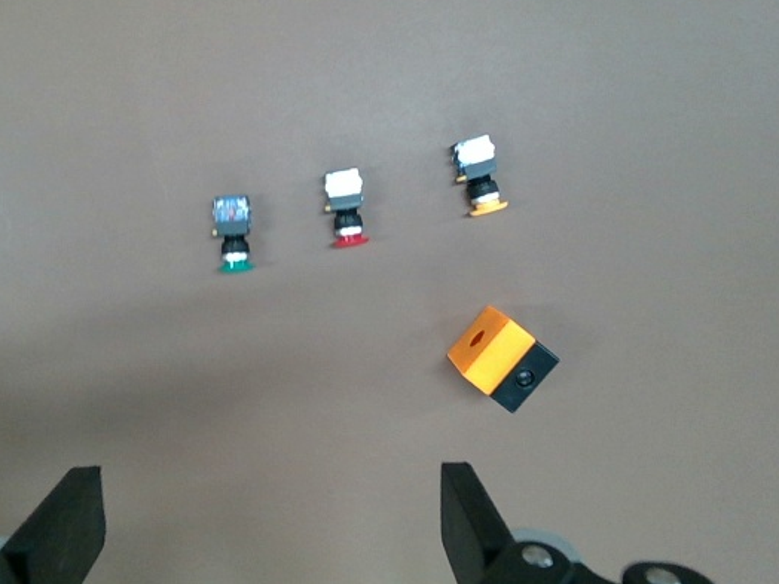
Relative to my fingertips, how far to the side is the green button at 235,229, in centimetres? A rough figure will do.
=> 6 left
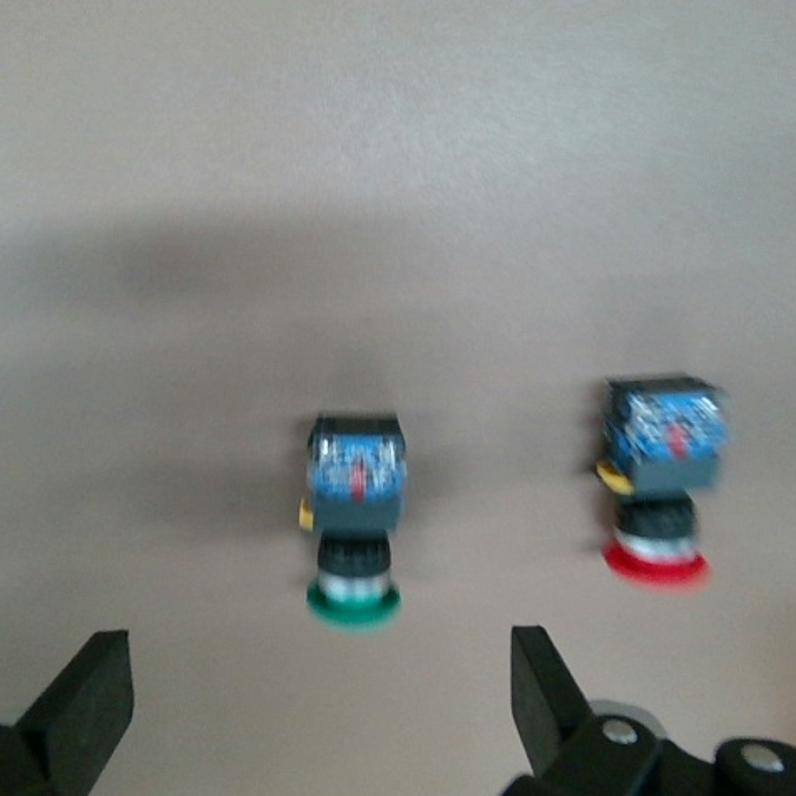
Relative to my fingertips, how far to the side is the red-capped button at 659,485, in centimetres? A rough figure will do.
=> 12 right
